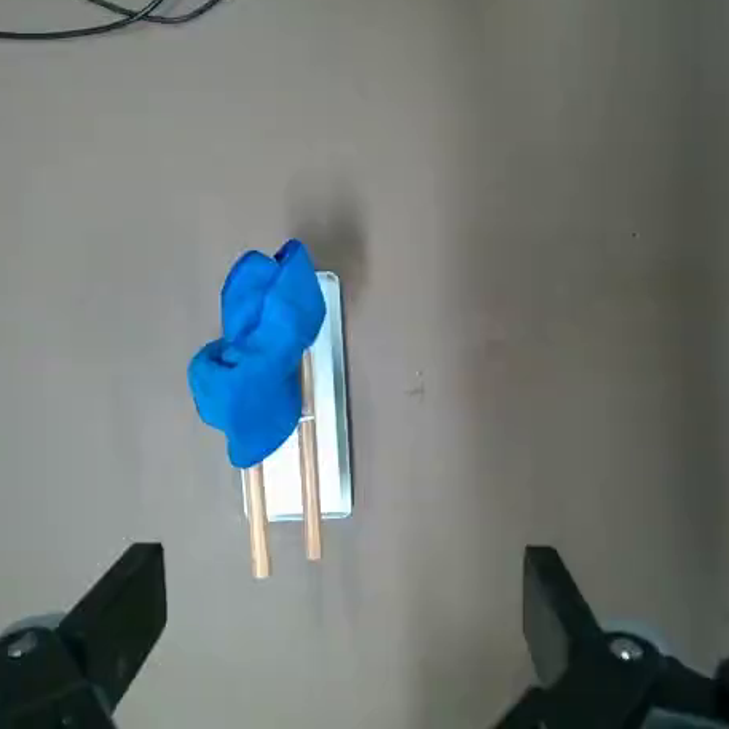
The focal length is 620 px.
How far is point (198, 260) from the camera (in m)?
0.597
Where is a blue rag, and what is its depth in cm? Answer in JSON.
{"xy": [244, 377], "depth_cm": 43.1}
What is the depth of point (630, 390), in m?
0.602
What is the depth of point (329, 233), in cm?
59.4
